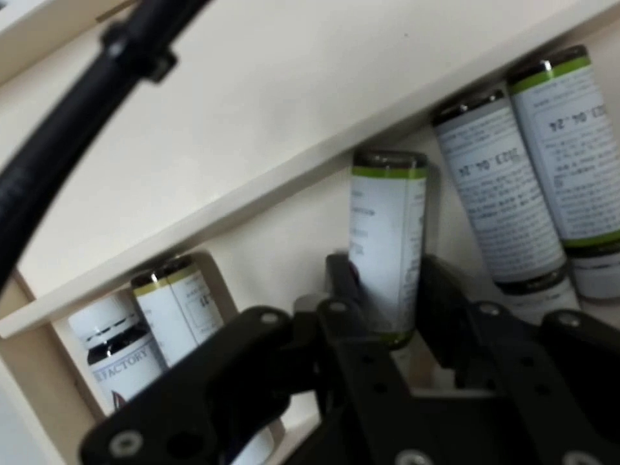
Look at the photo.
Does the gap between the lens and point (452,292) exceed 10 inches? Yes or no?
no
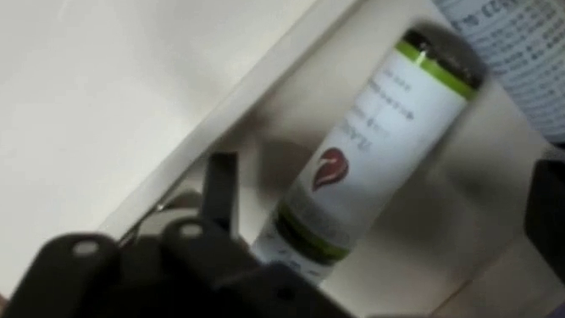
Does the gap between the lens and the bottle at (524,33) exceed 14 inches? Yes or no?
no
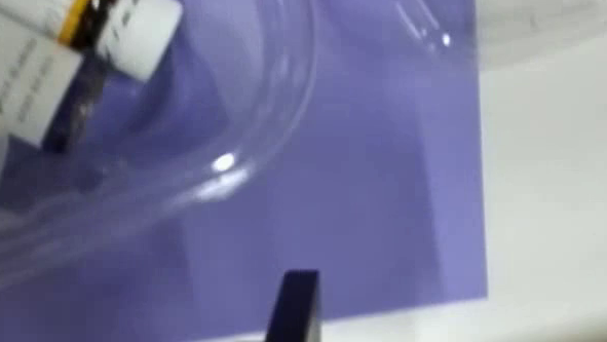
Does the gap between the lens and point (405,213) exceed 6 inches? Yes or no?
yes
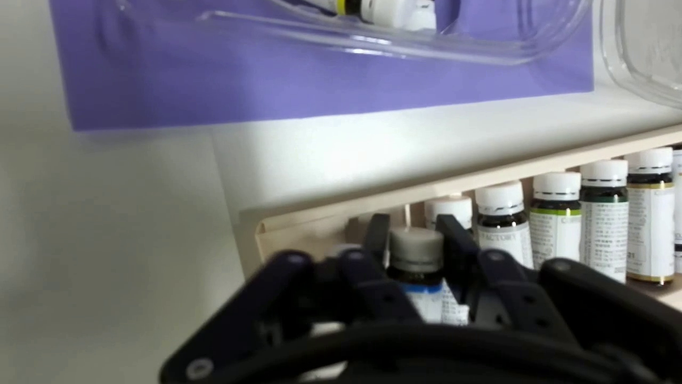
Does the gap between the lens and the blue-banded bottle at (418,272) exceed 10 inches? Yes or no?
no
